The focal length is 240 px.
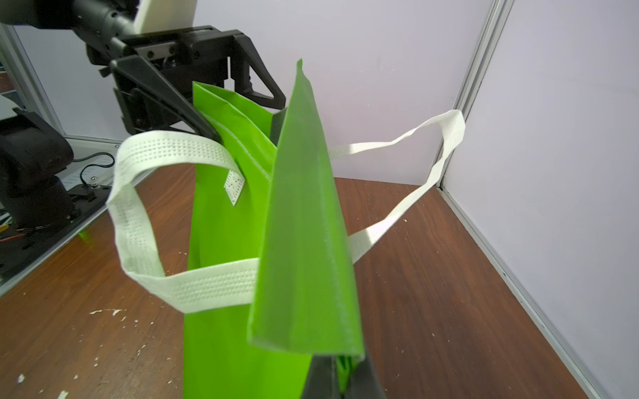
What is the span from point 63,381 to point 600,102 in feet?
2.301

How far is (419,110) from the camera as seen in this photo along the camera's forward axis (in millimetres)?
595

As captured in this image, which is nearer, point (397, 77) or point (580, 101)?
point (580, 101)

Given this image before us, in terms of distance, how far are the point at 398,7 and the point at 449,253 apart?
48.9 centimetres

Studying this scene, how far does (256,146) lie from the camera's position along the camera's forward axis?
148mm

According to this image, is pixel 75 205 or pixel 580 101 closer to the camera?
pixel 580 101

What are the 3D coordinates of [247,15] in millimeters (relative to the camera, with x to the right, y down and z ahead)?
(-151, -363, 507)

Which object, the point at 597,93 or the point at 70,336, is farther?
the point at 597,93

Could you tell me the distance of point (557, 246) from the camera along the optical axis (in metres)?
0.342

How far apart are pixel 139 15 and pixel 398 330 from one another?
0.409m

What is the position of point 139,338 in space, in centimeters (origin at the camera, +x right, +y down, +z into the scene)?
(-21.0, 15.2, 28.0)

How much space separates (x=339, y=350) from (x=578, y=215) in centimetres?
44.4

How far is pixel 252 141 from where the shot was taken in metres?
0.150

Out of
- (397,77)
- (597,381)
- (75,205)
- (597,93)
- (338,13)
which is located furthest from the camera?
(397,77)

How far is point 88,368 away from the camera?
25.2 centimetres

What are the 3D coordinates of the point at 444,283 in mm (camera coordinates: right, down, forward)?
(211, 132, 385)

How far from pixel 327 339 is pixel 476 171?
23.42 inches

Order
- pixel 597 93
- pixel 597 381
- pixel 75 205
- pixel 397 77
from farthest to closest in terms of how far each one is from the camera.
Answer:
pixel 397 77
pixel 75 205
pixel 597 93
pixel 597 381

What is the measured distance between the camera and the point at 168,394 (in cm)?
23.6

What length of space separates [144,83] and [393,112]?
1.784ft

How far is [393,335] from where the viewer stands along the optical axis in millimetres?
305

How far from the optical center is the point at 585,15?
33.0 centimetres

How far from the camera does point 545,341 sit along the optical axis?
0.312 meters
